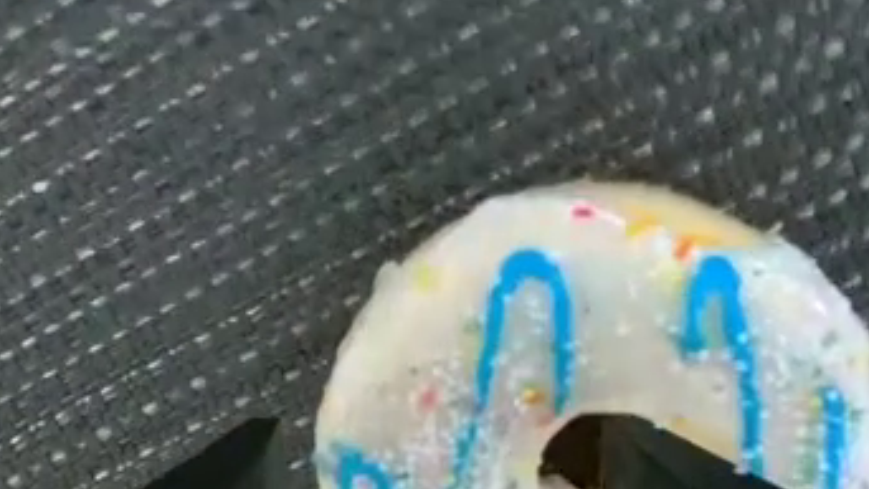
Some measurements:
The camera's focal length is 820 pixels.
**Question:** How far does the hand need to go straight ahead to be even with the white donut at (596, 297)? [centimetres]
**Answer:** 0.9 centimetres.

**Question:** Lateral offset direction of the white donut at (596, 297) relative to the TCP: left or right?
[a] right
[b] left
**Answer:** [a] right

